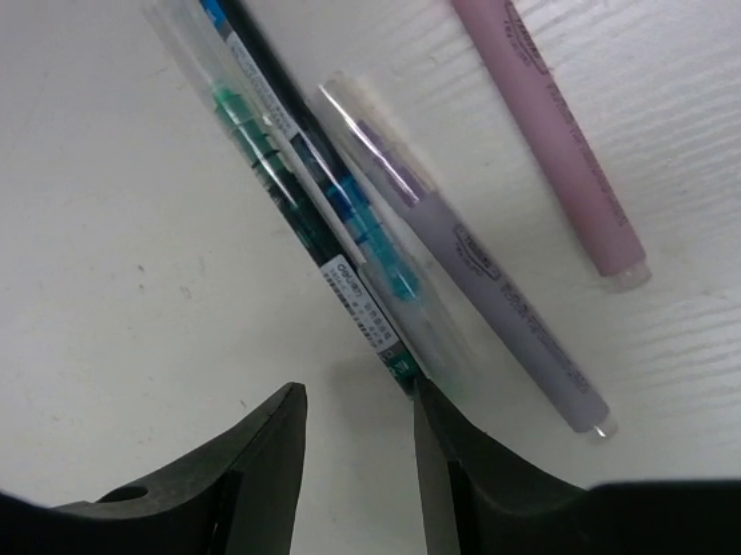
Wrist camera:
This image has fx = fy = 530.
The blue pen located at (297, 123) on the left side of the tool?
yes
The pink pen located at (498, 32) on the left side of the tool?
no
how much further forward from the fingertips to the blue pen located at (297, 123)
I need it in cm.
5.0 cm
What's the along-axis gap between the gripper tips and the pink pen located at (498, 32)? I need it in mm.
42 mm
